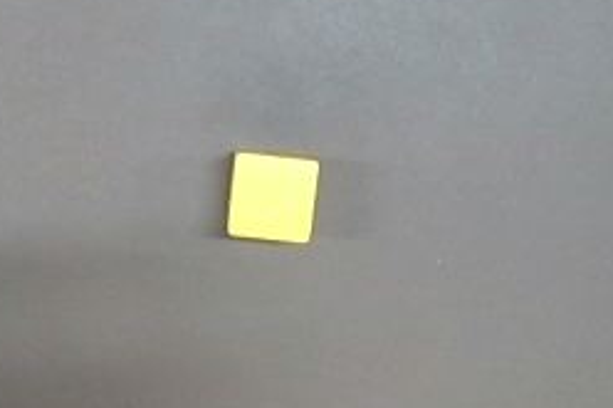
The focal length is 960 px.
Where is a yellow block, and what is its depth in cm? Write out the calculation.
Location: (275, 189)
Endpoints: (230, 193), (316, 202)
Size in pixels = √((316 - 230)² + (202 - 193)²) = 86 px
Real size ≈ 5.2 cm
Distance = focal length × real size / size in pixels = 960 × 5.2 / 86 = 58.0 cm
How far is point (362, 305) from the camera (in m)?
0.62
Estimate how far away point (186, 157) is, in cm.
61.3
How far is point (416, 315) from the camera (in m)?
0.62
